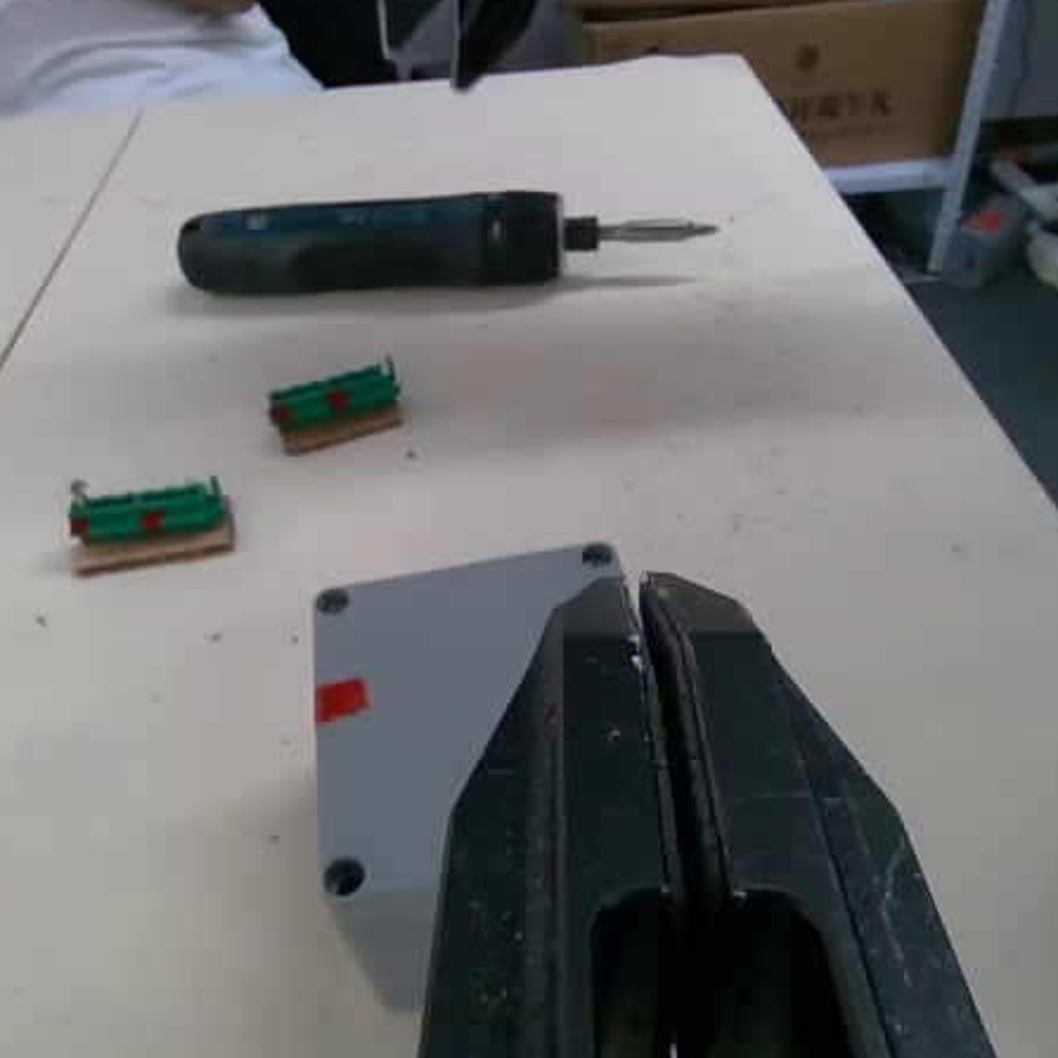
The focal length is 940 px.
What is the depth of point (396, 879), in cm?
16.5
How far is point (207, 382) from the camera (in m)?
0.374
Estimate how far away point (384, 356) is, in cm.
38.1
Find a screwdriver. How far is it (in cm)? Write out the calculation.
Position in the image: (474, 237)
Opposite edges: (178, 254), (712, 227)
Apparent size = sqrt((712 - 178)^2 + (254 - 227)^2) = 535 px
Physical size ≈ 23.3 cm
Depth = focal length * physical size / apparent size = 940 * 23.3 / 535 = 40.9 cm
